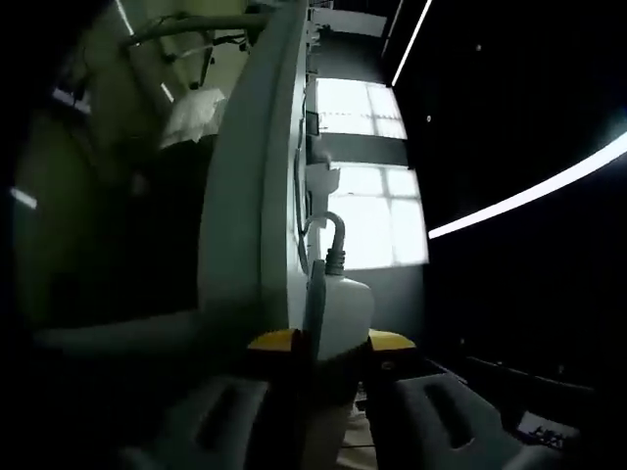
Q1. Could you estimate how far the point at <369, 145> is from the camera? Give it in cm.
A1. Around 337.0 cm.

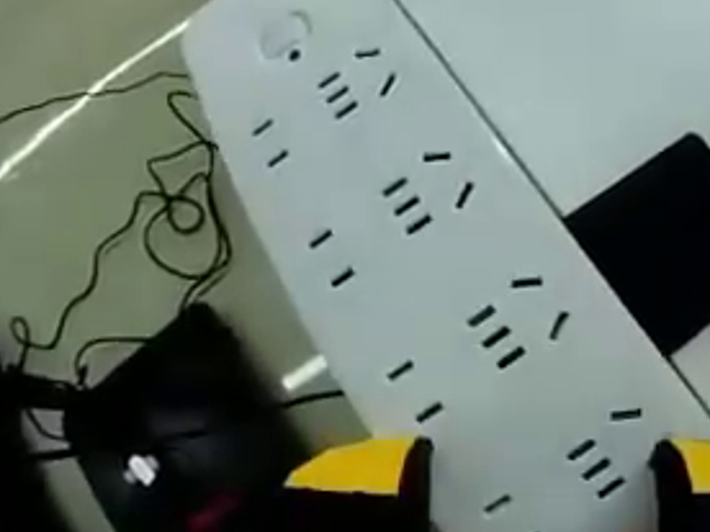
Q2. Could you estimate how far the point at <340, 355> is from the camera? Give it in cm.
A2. Around 14.3 cm.

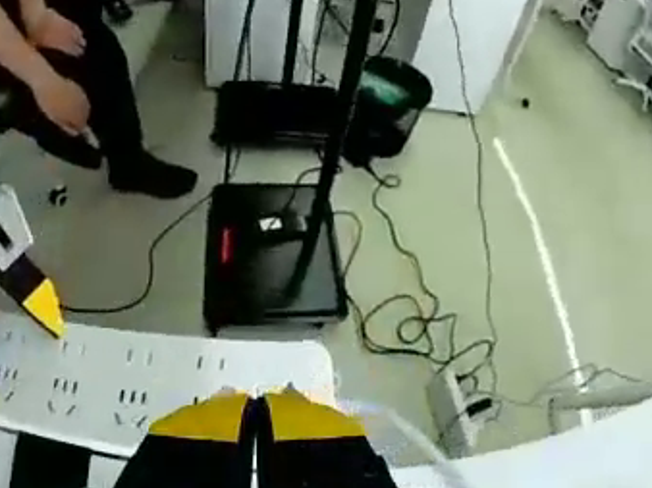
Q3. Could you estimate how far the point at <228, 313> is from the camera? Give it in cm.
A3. Around 97.8 cm.

